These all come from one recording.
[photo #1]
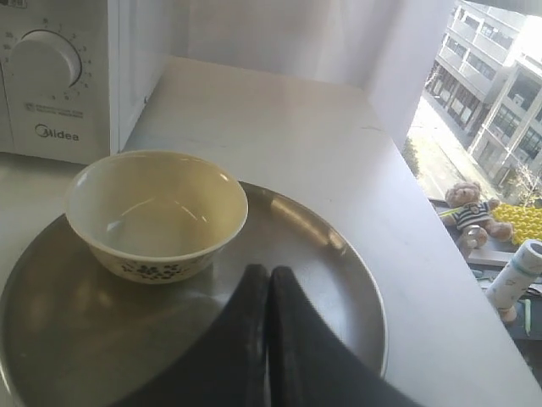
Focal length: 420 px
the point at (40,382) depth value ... 23.5 cm
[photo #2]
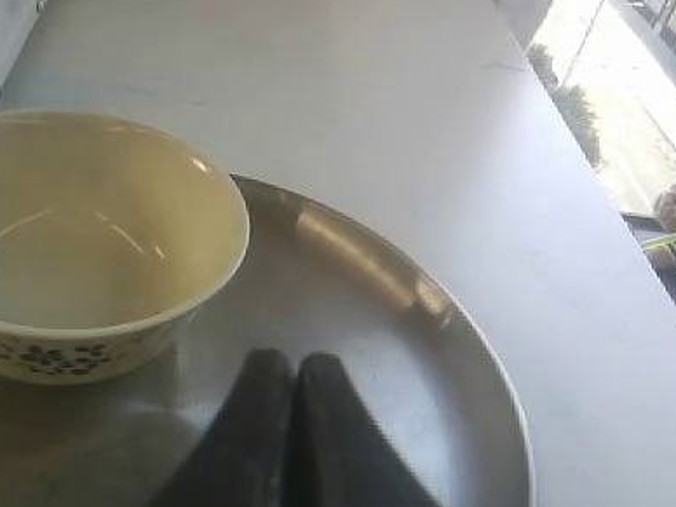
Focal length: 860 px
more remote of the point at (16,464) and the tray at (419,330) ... the tray at (419,330)
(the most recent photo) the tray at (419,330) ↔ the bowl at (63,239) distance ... 15.4 cm
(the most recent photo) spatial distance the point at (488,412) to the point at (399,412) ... 3.3 cm
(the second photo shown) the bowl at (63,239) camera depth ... 36.1 cm
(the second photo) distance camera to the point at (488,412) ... 32.7 cm
